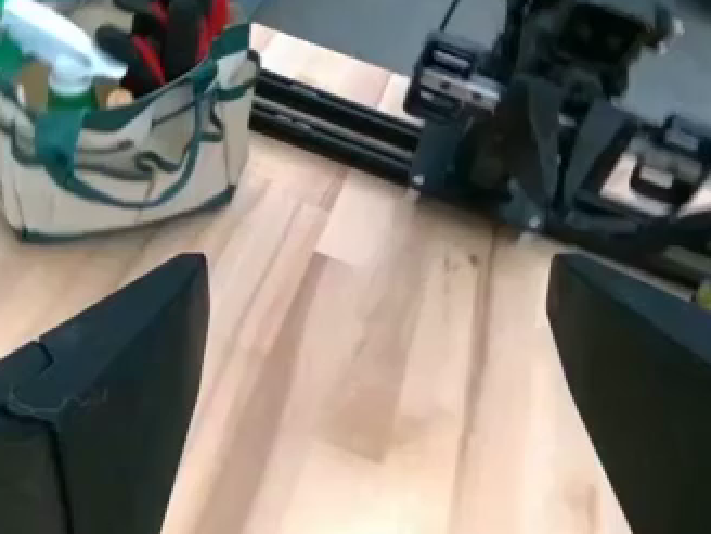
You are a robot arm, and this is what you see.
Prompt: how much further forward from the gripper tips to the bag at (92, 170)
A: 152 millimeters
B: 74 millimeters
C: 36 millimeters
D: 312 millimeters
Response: D

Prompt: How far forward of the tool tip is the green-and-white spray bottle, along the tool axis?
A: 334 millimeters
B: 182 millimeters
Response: A

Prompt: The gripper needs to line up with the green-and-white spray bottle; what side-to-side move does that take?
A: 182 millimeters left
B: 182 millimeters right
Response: A

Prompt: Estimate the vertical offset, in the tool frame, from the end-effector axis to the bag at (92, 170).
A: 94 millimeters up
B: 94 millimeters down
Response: B

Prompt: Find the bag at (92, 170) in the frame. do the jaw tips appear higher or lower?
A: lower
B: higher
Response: A

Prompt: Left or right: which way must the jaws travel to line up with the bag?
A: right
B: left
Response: B

